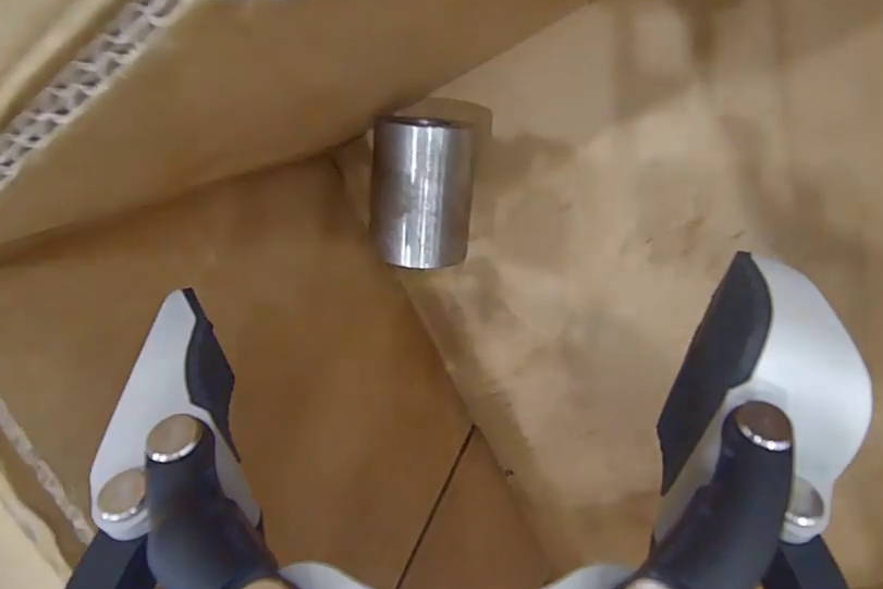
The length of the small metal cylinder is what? 0.057 meters
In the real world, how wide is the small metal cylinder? 0.039 meters
